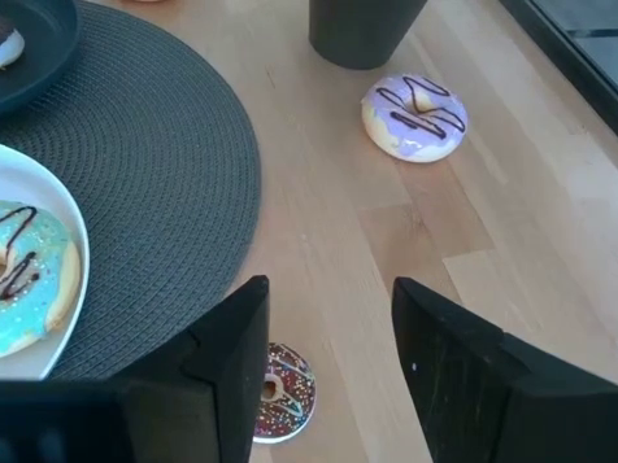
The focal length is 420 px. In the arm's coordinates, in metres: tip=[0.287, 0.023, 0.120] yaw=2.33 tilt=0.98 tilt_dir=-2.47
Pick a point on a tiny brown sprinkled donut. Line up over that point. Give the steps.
Tiny brown sprinkled donut: pixel (286, 387)
Going straight down, the gripper lands at: (285, 411)
Offset right in the image: about 0.000 m
Offset up in the image: about 0.011 m
Image right, in the arm's axes = (cos(yaw), sin(yaw)) = (cos(2.33), sin(2.33)) = (-0.688, 0.725)
Image up, in the arm's axes = (-sin(yaw), cos(yaw)) = (-0.725, -0.688)
Move = offset right * image right + offset up * image up = 0.000 * (-0.688, 0.725) + 0.011 * (-0.725, -0.688) = (-0.008, -0.008) m
Goal = tip + move = (0.287, 0.023) + (-0.008, -0.008) = (0.279, 0.015) m
Distance to move = sqrt((-0.008)^2 + (-0.008)^2) = 0.011 m
Already lined up (within 0.02 m)? 0.011 < 0.02, so yes
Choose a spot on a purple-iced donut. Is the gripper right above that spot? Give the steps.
Purple-iced donut: pixel (416, 114)
Going straight down, the gripper lands at: (285, 411)
Offset right in the image: about 0.094 m
Offset up in the image: about 0.213 m
Image right, in the arm's axes = (cos(yaw), sin(yaw)) = (cos(2.33), sin(2.33)) = (-0.688, 0.725)
Image up, in the arm's axes = (-sin(yaw), cos(yaw)) = (-0.725, -0.688)
Move = offset right * image right + offset up * image up = 0.094 * (-0.688, 0.725) + 0.213 * (-0.725, -0.688) = (-0.219, -0.078) m
Goal = tip + move = (0.287, 0.023) + (-0.219, -0.078) = (0.068, -0.055) m
Distance to move = sqrt((-0.219)^2 + (-0.078)^2) = 0.232 m
Lined up (within 0.02 m)? 0.232 >= 0.02, so no
